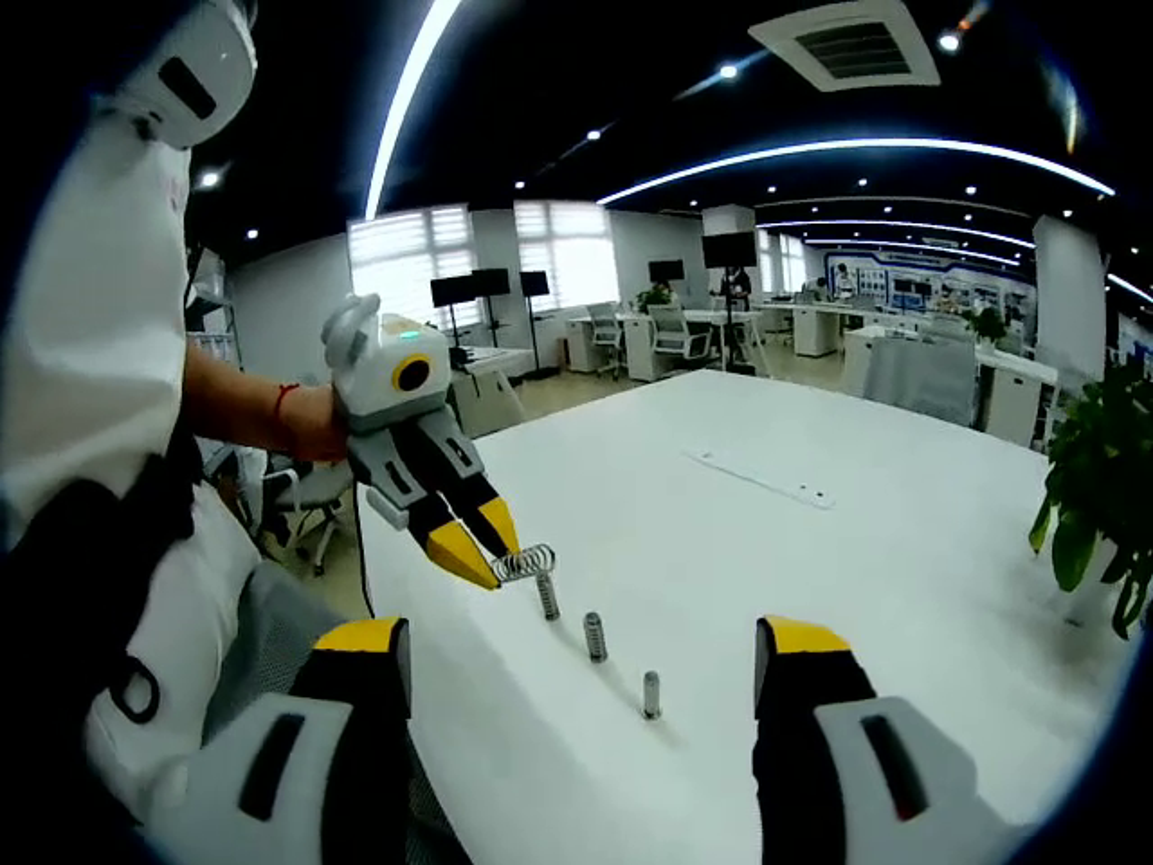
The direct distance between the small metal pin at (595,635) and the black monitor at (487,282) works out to 477.2 centimetres.
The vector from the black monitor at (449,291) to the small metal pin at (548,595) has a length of 450.7 centimetres.
